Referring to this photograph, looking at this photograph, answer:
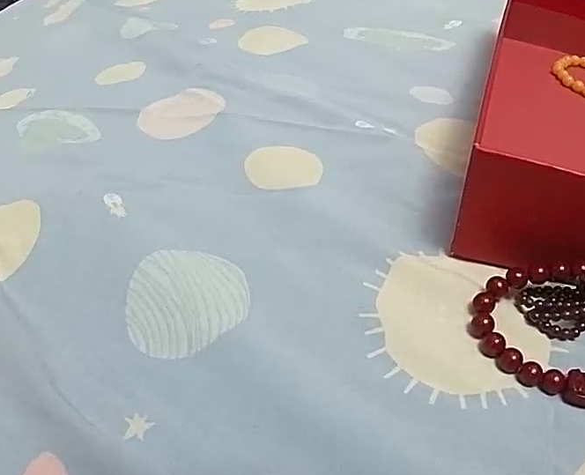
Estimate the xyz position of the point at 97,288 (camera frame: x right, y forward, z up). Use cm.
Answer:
(-7.3, 19.2, -1.5)

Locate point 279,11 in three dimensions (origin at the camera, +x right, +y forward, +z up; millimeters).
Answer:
(-19, 393, 172)

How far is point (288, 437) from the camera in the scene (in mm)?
145

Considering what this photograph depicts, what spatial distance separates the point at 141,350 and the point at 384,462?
0.086m

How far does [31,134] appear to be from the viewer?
0.285 m

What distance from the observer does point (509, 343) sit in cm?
16.3

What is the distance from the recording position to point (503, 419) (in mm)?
143

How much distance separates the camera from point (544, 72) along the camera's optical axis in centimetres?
31.1

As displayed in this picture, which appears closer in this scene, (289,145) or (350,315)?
(350,315)

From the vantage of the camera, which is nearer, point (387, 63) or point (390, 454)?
point (390, 454)

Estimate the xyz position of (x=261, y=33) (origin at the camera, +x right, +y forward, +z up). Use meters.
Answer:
(-0.028, 0.358, 0.140)

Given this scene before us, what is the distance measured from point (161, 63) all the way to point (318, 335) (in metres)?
0.238

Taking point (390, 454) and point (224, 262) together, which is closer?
point (390, 454)

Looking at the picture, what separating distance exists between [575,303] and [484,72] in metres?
0.192

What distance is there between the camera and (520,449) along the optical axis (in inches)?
5.34

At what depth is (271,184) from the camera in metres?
0.228

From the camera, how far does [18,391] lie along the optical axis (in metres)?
0.163

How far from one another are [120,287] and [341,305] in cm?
8.1

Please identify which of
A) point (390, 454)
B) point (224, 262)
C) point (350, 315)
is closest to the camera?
point (390, 454)

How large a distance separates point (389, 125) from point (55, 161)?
0.553 ft

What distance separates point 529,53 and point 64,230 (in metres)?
0.299

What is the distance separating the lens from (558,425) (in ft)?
0.459

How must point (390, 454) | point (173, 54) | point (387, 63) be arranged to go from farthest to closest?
point (173, 54)
point (387, 63)
point (390, 454)
